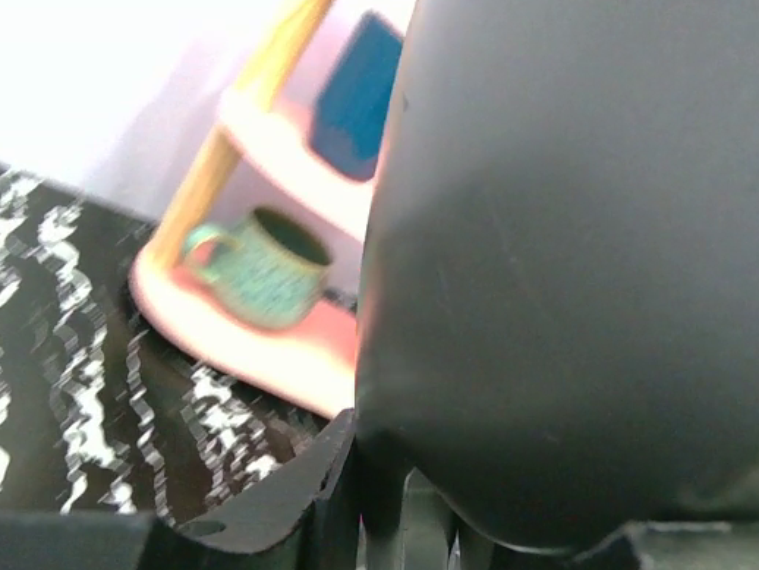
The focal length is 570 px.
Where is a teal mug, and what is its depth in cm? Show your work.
Position in the image: (264, 270)
Endpoints: (226, 229), (309, 311)
Size in pixels = sqrt((309 - 226)^2 + (311 - 229)^2) = 117 px
Actual size: about 10.1 cm
Depth = focal length * actual size / size in pixels = 570 * 10.1 / 117 = 49.2 cm
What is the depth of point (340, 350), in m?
0.603
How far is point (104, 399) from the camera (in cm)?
40.2
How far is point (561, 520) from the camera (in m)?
0.062
